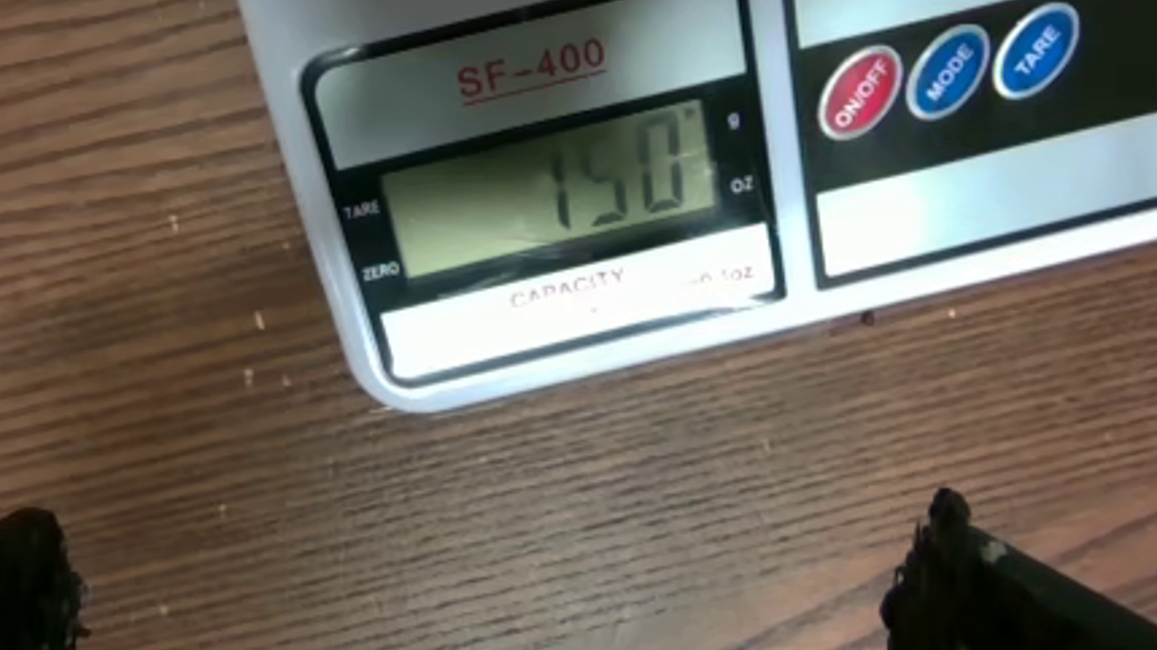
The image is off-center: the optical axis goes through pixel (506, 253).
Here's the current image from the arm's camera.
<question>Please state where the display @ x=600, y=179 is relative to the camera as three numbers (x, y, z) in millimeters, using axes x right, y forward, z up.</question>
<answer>(15, 139, 12)</answer>
